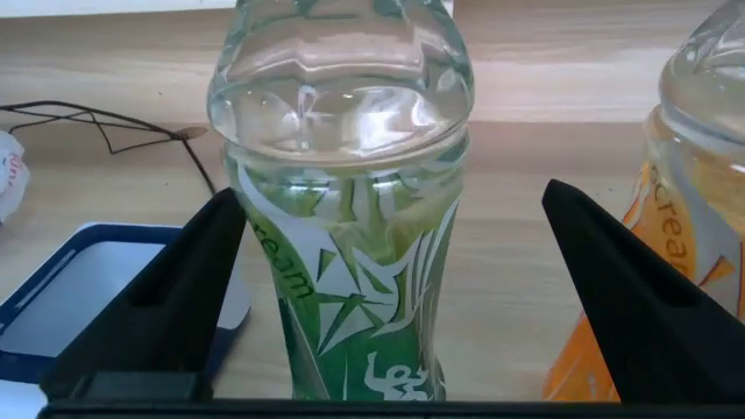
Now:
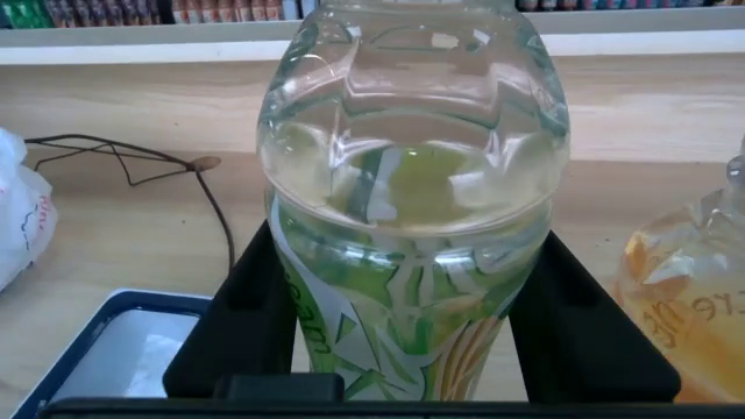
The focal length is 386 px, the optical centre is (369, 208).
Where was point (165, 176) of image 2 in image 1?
[149, 144]
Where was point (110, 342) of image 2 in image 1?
[78, 272]
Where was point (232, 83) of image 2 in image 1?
[217, 46]
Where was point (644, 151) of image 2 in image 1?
[640, 111]
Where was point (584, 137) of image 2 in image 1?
[580, 97]
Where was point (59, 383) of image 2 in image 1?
[20, 310]
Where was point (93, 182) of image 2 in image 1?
[71, 151]
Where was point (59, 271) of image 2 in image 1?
[31, 231]
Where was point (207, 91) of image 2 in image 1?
[192, 56]
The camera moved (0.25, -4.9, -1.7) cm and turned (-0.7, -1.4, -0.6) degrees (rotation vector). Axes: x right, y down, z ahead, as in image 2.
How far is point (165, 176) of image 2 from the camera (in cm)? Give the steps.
Match in image 1: (149, 144)
Lens distortion: small
With the camera's turn undone = (149, 144) rotated by (0.7, 1.4, 0.6) degrees = (162, 138)
Parallax in y = 138 - 176 = -38 px
Pixels from centre = 138 - 208 = -70 px
Depth = (focal length * move down - pixels from centre * move ahead) / parallax = (386 * (-4.9) - (-70) * (-1.7)) / (-38) = (-1891.4 - 119) / (-38) = -2010.4 / (-38) = 52.9 cm
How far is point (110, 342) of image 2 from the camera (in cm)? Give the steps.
Match in image 1: (78, 272)
Lens distortion: small
With the camera's turn undone = (78, 272) rotated by (0.7, 1.4, 0.6) degrees = (92, 263)
Parallax in y = 263 - 342 = -79 px
Pixels from centre = 263 - 208 = 55 px
Depth = (focal length * move down - pixels from centre * move ahead) / parallax = (386 * (-4.9) - 55 * (-1.7)) / (-79) = (-1891.4 - (-93.5)) / (-79) = -1797.9 / (-79) = 22.8 cm
